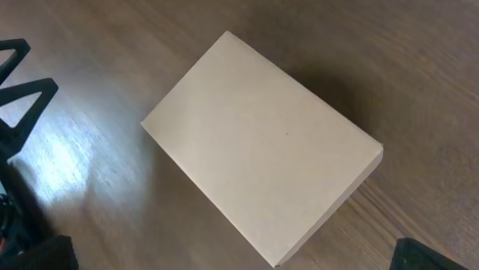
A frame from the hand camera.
Along the direction of approach, how far does the container seen at 265,141 lie ahead of the tips?
Answer: 199 mm.
Would lining up on the container seen at 265,141 mean heading right? True or false?
Answer: True.
